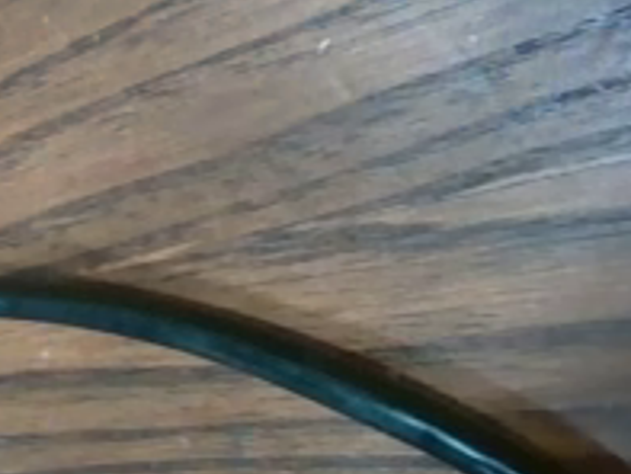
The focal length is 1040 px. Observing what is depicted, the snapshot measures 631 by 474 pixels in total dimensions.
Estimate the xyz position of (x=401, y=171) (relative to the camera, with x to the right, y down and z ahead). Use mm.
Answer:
(7, -6, 99)

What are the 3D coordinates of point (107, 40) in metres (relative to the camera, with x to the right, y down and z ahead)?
(-0.021, -0.020, 0.107)

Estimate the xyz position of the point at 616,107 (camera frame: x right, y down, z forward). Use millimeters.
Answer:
(23, -10, 91)

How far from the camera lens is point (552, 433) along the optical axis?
0.099 meters

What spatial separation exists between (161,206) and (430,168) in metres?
0.028

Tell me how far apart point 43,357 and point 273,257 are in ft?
0.110

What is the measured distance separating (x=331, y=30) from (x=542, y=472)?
1.72 inches

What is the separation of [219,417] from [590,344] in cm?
3.8

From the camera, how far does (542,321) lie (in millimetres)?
97

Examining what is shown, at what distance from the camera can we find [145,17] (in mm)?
104

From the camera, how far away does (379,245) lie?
0.332 ft

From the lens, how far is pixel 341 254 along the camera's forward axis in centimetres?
10.3

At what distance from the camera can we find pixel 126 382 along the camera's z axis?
116 mm

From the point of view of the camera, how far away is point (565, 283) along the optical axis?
0.096 metres

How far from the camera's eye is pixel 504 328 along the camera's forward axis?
0.323ft

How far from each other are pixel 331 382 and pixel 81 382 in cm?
3.1

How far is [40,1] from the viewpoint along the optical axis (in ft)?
0.356
